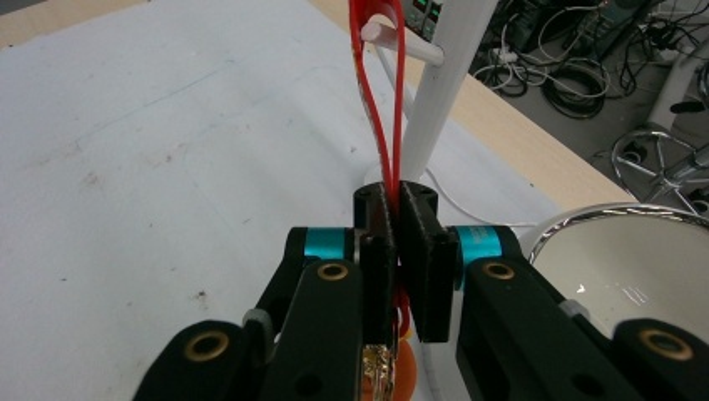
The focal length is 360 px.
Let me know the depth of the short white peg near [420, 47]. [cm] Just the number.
14.6
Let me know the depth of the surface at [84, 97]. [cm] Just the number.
30.5
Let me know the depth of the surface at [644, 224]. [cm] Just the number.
16.8
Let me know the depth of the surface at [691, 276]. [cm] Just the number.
17.6
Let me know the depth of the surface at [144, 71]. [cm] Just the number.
32.5
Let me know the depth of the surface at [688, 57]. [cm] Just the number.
138.5
